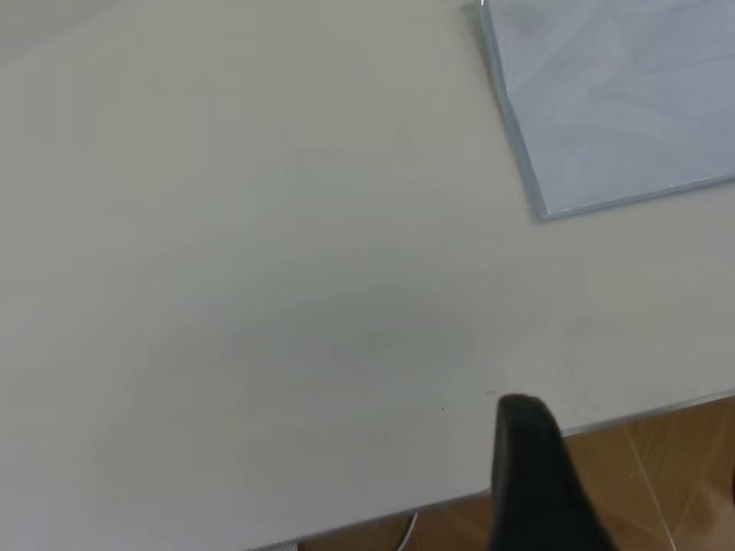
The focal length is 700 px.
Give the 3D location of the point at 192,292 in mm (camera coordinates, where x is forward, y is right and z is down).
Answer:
(536, -139, 6)

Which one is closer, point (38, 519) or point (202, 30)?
point (38, 519)

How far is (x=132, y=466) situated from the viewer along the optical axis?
0.483 m

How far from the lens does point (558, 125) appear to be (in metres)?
0.569

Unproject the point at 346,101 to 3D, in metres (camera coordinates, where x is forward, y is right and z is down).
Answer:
(0.599, -0.025, -0.155)

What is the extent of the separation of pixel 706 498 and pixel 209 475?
1.234 m

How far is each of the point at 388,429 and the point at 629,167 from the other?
0.277 metres

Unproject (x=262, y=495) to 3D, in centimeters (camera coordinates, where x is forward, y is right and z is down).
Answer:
(46.9, -7.5, 14.1)

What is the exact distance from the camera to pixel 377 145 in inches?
22.80

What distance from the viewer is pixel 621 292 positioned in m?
0.513

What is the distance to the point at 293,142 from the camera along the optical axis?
0.585 metres

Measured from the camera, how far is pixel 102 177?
58.4 cm

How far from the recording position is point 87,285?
1.786ft

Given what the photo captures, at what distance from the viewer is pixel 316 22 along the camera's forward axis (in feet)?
2.093

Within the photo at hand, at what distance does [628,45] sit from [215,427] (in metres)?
0.453

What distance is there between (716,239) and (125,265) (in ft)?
1.463

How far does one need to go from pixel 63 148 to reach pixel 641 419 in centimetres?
50.3

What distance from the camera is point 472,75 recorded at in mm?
600

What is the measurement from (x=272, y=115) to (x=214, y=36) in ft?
0.356
